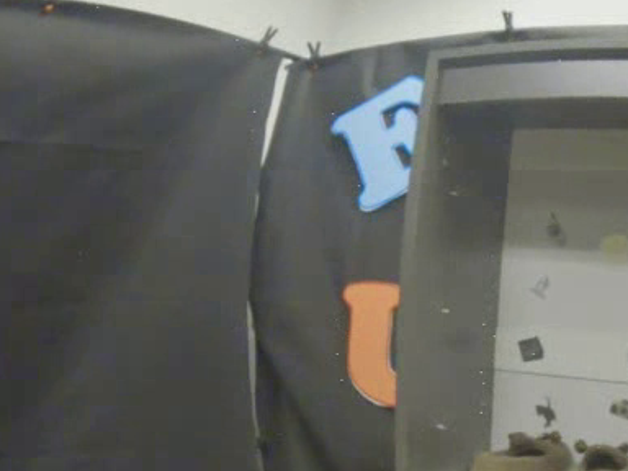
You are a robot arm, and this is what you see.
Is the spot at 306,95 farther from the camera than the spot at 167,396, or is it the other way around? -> spot at 306,95
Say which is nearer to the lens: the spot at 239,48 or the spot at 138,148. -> spot at 138,148
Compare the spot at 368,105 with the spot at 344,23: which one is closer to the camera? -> spot at 368,105
